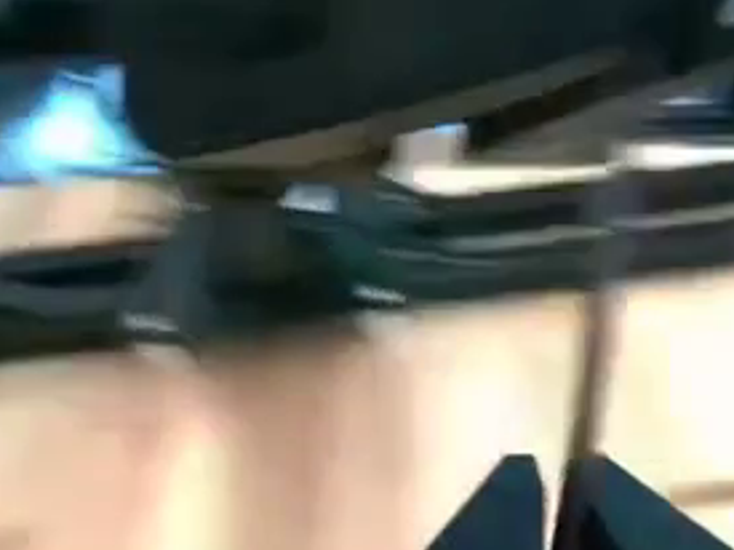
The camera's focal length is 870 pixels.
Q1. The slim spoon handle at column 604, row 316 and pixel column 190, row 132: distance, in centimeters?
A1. 32

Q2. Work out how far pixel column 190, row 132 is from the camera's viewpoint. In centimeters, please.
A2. 11

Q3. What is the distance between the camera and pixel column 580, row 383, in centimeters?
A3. 36

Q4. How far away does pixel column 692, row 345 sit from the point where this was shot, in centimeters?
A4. 38

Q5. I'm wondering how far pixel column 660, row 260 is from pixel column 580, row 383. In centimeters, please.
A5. 10

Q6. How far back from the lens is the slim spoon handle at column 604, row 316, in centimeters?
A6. 40

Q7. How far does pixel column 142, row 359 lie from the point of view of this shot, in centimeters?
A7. 44

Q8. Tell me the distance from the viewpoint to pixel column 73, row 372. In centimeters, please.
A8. 44

